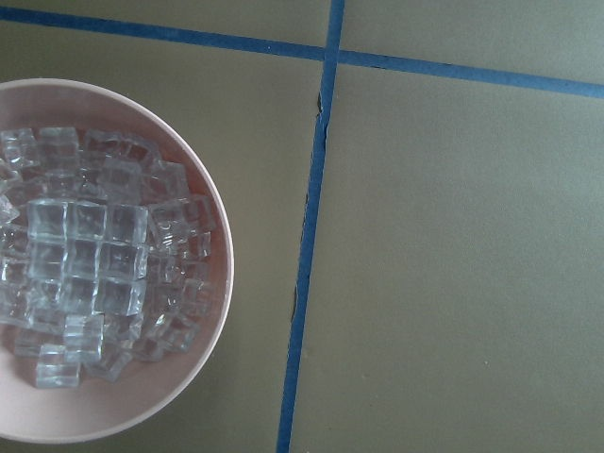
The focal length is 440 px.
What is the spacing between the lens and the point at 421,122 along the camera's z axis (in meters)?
0.334

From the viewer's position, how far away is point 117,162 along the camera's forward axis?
0.281m

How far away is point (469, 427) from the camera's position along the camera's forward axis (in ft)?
1.140

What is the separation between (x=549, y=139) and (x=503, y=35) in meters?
0.087

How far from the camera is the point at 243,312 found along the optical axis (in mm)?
338

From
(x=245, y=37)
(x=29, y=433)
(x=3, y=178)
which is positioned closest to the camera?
(x=29, y=433)

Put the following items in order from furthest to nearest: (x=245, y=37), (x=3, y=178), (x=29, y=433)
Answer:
(x=245, y=37)
(x=3, y=178)
(x=29, y=433)

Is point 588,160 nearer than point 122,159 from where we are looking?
No

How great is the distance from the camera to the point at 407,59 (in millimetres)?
332

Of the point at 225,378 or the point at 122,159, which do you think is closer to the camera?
the point at 122,159

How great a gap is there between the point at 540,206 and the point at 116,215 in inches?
12.22

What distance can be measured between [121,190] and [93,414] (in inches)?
5.48

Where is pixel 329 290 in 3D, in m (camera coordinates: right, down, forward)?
(0.021, 0.051, 0.339)

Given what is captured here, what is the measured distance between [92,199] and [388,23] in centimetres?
24.7

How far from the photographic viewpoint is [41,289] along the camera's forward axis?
0.282 metres

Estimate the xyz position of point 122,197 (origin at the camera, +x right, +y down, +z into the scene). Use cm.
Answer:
(-11.7, -1.8, 28.1)

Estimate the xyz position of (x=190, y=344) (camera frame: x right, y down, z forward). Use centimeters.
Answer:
(-7.3, 7.7, 28.2)

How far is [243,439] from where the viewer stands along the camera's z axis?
0.343 meters

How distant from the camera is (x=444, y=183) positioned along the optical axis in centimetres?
33.7

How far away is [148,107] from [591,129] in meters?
0.341

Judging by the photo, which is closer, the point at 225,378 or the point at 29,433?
the point at 29,433

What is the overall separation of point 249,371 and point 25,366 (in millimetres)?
152

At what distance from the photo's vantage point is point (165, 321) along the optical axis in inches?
11.39
